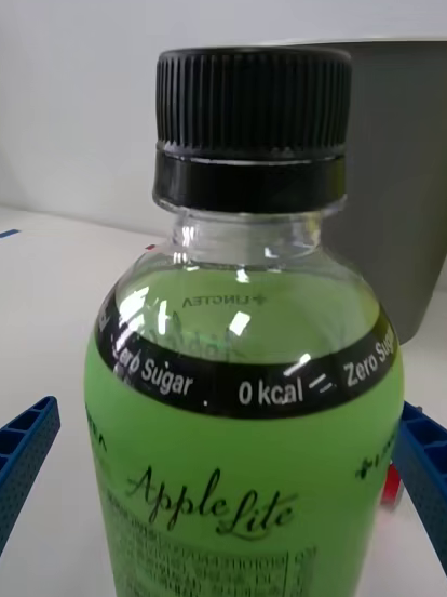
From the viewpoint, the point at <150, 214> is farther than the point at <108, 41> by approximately 0.100 meters.
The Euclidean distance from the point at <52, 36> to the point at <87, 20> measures 0.067 meters.
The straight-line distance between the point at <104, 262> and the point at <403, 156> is 0.371 meters.
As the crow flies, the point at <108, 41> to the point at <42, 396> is 0.431 meters.
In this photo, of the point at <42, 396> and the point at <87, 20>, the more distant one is the point at <87, 20>.
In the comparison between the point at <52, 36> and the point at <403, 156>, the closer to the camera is the point at <403, 156>.
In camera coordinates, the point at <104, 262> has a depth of 0.525 meters.
